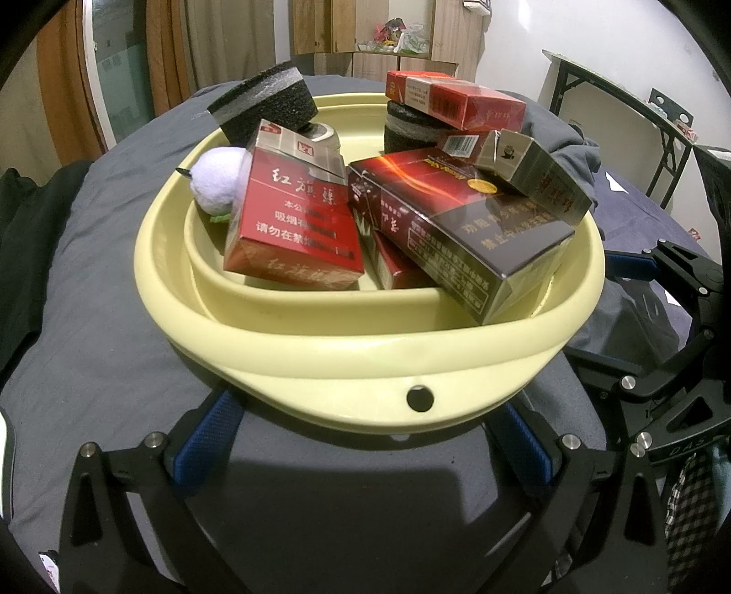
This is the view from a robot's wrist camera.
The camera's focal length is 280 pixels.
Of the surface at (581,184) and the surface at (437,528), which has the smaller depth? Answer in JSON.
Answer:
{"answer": "surface at (437,528)"}
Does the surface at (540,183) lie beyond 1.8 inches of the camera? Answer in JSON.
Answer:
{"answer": true}
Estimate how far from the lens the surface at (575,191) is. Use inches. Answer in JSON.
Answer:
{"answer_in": 3.9}
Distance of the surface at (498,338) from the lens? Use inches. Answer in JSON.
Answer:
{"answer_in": 3.0}
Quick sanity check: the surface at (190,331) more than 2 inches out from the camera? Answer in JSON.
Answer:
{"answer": true}
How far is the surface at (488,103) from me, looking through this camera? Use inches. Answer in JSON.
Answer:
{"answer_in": 4.7}
